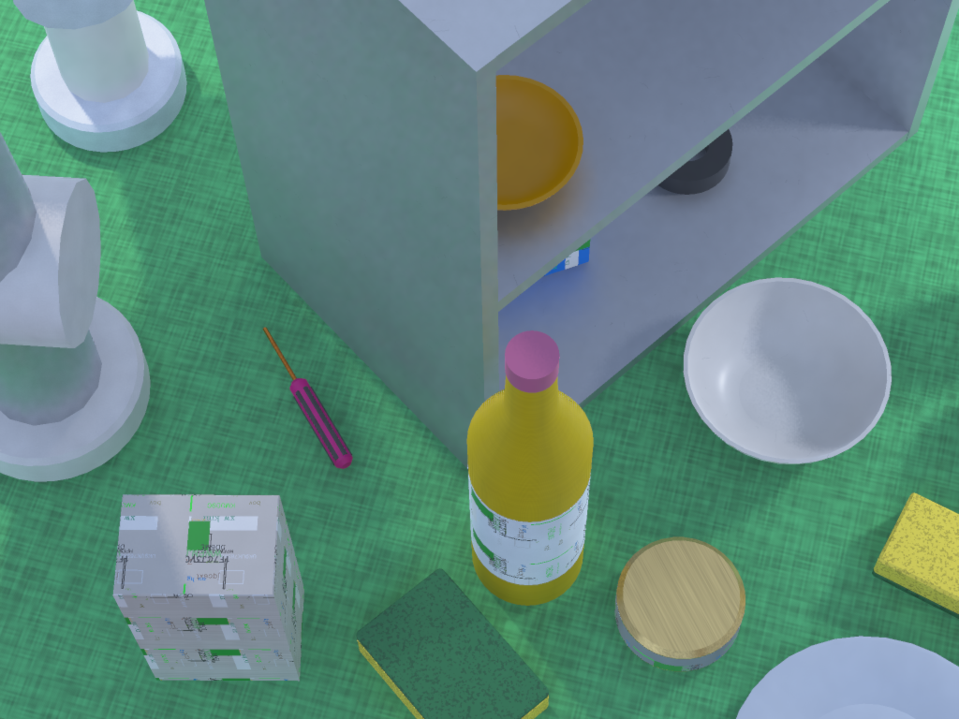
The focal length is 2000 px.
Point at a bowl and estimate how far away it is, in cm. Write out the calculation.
Pixel: (787, 371)
Endpoints: (684, 371), (891, 371)
Size in pixels = 891 - 684 = 207 px
True size ≈ 14.2 cm
Distance from the camera = focal length × true size / size in pixels = 2000 × 14.2 / 207 = 137.2 cm
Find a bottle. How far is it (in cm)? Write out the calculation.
Pixel: (529, 478)
Endpoints: (468, 468), (590, 468)
Size in pixels = 590 - 468 = 122 px
True size ≈ 7.3 cm
Distance from the camera = focal length × true size / size in pixels = 2000 × 7.3 / 122 = 119.7 cm
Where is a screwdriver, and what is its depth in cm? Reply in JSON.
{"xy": [317, 415], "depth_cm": 140.2}
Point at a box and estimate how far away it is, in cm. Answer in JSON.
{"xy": [211, 586], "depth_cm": 118.6}
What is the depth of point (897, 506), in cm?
138.1
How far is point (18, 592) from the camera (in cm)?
136.1
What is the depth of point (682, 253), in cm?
145.9
